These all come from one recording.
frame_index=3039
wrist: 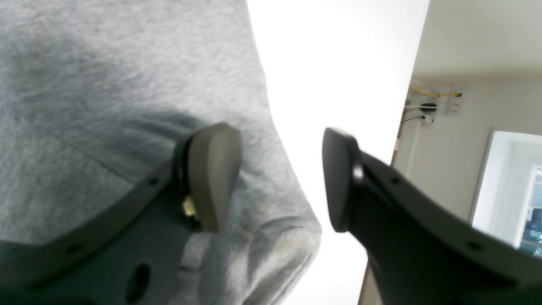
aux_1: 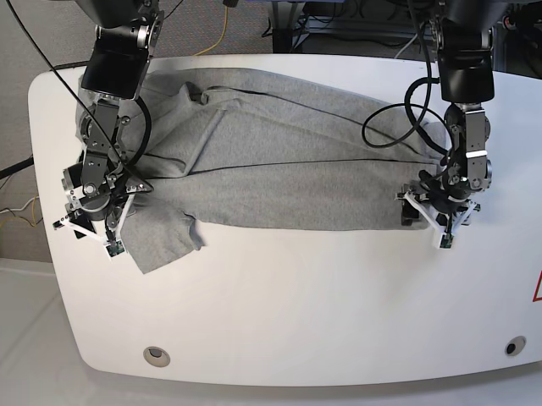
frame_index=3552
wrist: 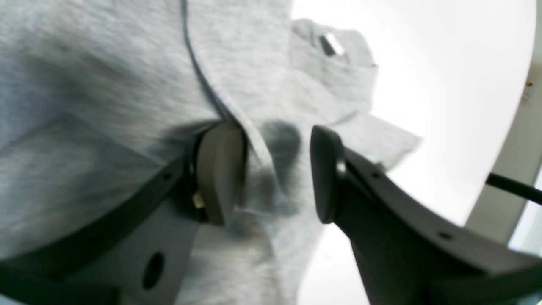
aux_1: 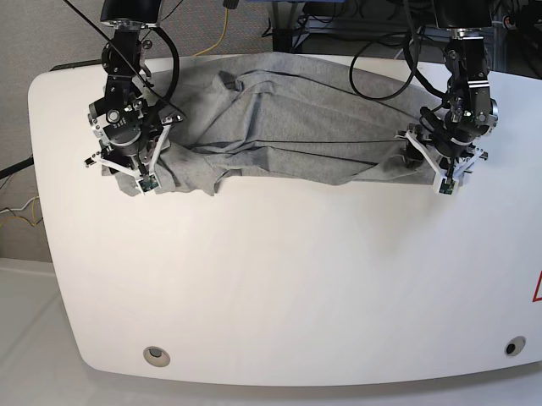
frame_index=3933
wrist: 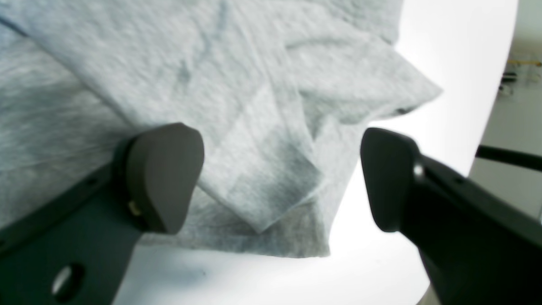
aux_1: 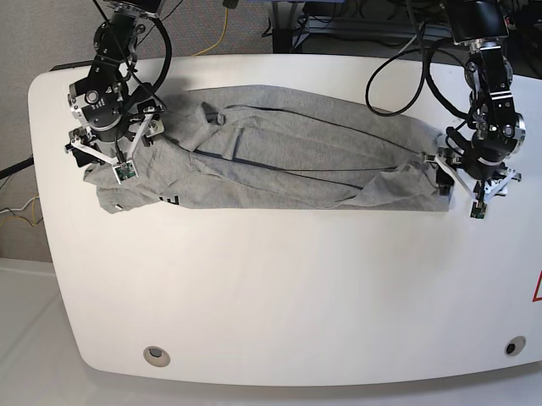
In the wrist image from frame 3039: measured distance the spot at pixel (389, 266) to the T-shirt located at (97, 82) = 14.4 centimeters
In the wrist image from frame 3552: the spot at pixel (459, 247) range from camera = 5.0 centimeters
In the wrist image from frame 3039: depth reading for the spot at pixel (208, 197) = 8.4 centimeters
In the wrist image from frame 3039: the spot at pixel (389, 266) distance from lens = 7.1 centimeters
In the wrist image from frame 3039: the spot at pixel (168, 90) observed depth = 13.8 centimeters
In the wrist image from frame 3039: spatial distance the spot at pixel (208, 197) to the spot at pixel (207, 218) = 0.9 centimeters
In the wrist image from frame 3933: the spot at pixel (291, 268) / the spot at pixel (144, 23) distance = 19.2 centimeters
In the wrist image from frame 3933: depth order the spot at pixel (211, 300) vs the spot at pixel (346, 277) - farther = the spot at pixel (346, 277)
